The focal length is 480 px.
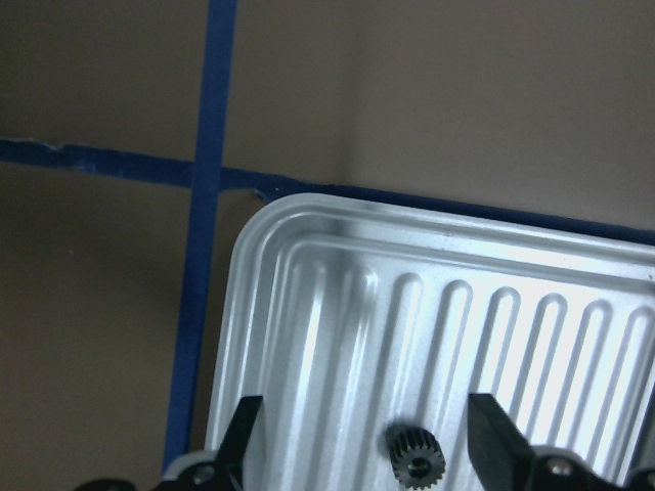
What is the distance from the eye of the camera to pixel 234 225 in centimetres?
18.0

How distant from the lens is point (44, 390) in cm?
18.7

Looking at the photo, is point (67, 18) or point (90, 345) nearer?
point (67, 18)

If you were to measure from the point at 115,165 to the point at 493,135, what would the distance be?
0.462 ft

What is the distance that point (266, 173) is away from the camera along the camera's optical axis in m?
0.177

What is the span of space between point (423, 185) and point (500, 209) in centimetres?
3.2

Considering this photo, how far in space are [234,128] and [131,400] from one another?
0.377ft

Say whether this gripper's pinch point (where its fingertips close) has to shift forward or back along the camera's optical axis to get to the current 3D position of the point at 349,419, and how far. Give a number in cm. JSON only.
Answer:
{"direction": "forward", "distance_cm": 3.4}

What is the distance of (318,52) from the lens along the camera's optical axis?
0.561 feet

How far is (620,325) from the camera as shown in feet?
0.638

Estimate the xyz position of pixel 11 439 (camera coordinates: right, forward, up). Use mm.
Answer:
(-128, 190, -78)

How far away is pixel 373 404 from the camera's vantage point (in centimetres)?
19.4

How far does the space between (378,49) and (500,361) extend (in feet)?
0.430

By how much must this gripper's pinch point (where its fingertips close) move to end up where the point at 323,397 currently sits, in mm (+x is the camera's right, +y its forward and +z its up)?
(-14, 32, -4)

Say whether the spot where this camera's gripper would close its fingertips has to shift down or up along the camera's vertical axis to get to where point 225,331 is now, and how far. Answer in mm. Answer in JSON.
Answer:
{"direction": "up", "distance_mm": 25}

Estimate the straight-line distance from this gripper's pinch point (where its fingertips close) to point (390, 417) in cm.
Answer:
4.0

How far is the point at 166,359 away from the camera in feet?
0.615

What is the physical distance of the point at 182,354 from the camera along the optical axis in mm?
188

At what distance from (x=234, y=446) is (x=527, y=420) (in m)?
0.135

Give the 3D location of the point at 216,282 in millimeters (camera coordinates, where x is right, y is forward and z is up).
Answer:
(-44, 183, -14)

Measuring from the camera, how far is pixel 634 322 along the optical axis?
0.638 ft

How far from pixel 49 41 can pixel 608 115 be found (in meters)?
0.206

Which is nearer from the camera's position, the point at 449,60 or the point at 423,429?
the point at 449,60

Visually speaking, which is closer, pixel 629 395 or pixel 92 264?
pixel 92 264

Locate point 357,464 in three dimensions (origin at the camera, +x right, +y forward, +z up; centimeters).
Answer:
(1.2, 19.8, -9.2)
